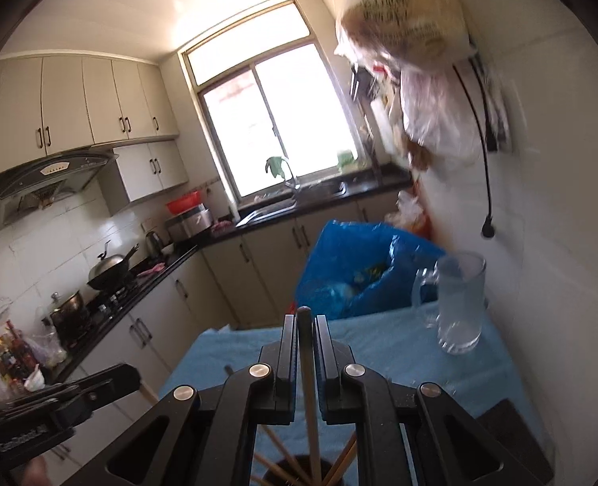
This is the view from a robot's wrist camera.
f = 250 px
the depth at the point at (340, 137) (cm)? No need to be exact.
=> 179 centimetres
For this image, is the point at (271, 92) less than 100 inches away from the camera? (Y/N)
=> Y
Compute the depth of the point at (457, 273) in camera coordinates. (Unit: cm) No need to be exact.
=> 30 centimetres
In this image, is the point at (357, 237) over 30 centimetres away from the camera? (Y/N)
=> Y
